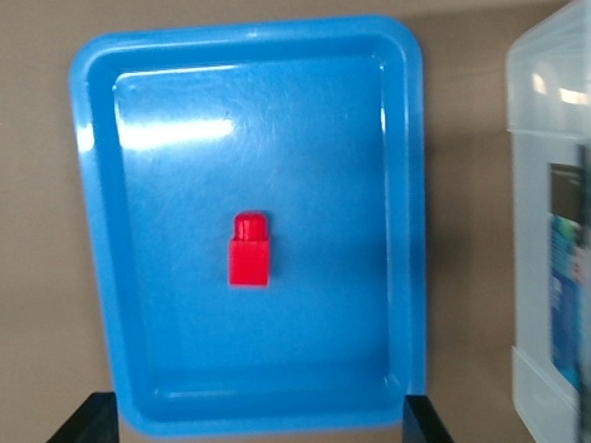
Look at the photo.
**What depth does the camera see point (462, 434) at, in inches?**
Point (462, 434) sits about 17.7 inches away.

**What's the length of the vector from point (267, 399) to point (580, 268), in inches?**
Roughly 11.0 inches in a straight line.

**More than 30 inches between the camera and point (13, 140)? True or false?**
False

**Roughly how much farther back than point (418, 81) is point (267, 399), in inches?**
2.4 inches farther.

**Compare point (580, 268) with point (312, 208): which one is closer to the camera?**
I'd say point (580, 268).

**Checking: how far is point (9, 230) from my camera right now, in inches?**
It's 16.1 inches away.

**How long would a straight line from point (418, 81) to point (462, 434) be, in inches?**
roughly 12.7 inches

